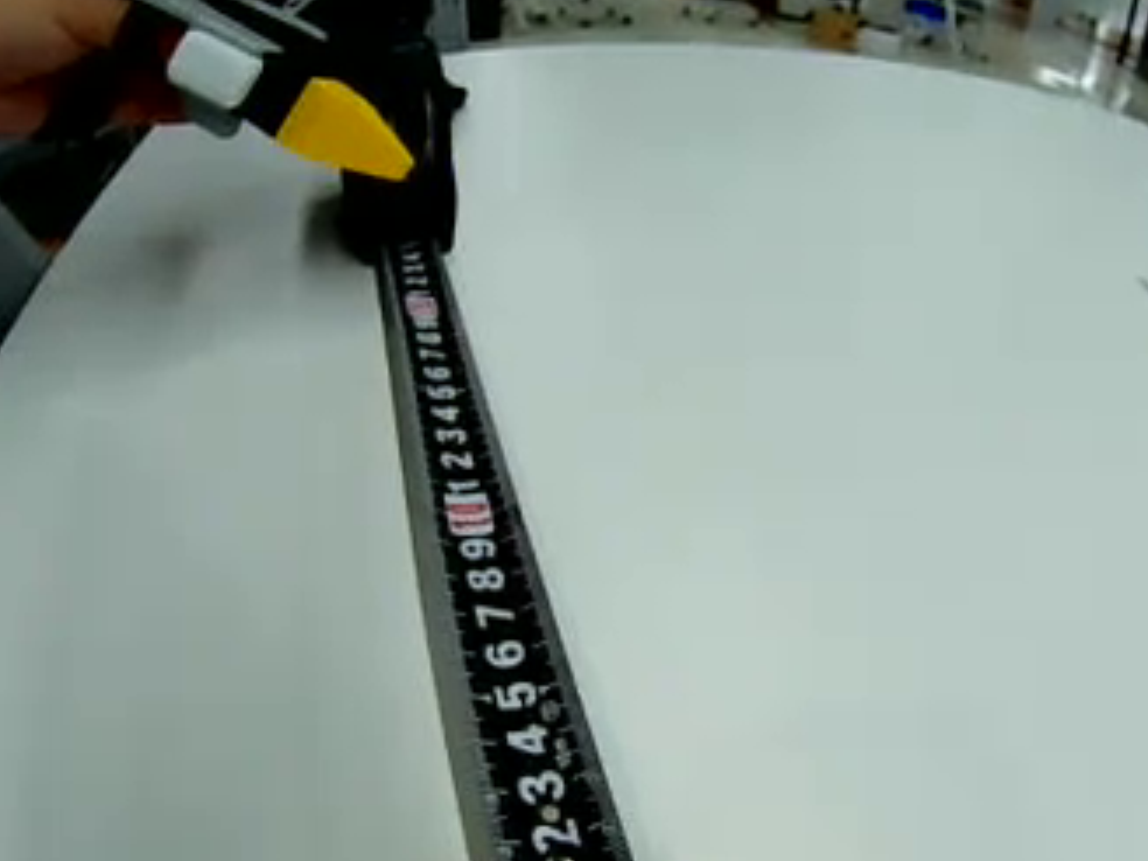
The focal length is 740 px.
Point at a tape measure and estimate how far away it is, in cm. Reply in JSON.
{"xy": [526, 764], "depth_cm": 13.5}
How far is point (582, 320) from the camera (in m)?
0.251
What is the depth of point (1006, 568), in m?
0.173
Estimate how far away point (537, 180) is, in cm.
34.4
